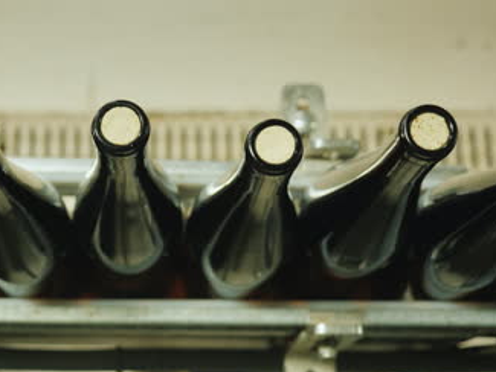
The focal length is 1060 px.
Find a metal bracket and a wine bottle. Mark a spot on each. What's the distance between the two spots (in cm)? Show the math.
Metal bracket: pixel (315, 122), depth: about 78.1 cm
Wine bottle: pixel (127, 209), depth: about 65.8 cm
Gap across the image: about 14.9 cm
Depth gap = 78.1 - 65.8 = 12.3 cm
Total distance = sqrt(gap across the image^2 + depth gap^2) = sqrt(14.9^2 + 12.3^2) = 19.3 cm
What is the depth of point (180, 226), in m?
0.718
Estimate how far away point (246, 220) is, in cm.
66.1
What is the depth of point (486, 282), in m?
0.693
